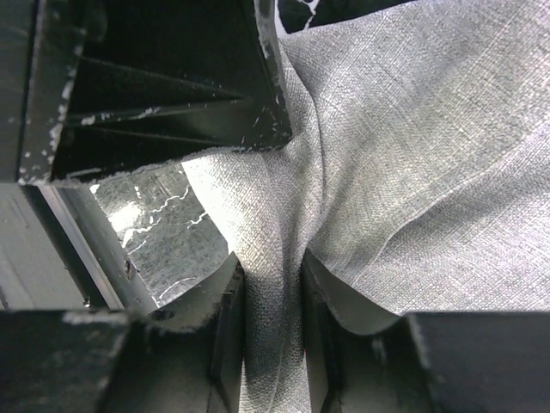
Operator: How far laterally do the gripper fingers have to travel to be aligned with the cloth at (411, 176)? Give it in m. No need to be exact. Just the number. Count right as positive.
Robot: 0.05
